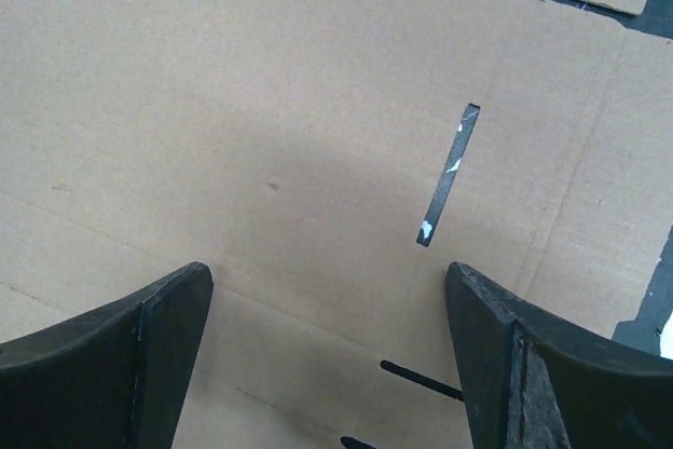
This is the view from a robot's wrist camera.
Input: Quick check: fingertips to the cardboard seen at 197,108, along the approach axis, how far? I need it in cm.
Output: ~5.7 cm
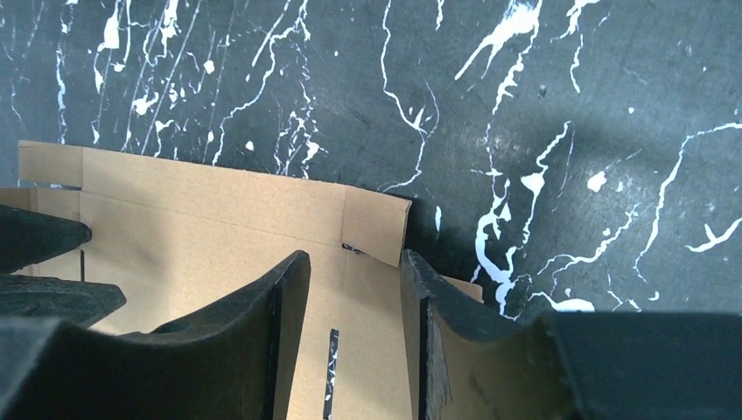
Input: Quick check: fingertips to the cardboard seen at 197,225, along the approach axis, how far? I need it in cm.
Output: ~4.9 cm
